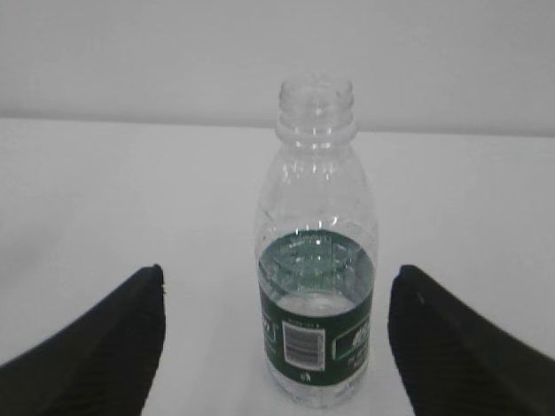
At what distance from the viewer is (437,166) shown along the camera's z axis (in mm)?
445

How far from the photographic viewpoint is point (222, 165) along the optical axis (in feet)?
1.55

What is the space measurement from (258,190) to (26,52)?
349 millimetres

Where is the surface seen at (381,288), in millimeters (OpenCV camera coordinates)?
(76, 59, 320)

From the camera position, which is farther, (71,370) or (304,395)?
(304,395)

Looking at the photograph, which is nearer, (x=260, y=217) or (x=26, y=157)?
(x=260, y=217)

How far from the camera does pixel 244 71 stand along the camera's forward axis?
50.3 cm

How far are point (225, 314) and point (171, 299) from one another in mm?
44

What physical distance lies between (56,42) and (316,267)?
1.561ft

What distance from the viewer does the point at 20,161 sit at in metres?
0.50

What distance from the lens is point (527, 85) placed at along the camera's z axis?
0.47 m

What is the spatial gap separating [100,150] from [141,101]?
0.08m

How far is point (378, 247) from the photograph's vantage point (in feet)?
1.17

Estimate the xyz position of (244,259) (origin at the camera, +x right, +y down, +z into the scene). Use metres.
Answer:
(-0.027, 0.042, 0.351)

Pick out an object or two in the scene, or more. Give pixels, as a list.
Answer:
- uncapped Nongfu Spring water bottle [316, 260]

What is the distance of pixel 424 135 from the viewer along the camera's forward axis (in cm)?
50.0

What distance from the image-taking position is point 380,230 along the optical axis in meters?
0.37
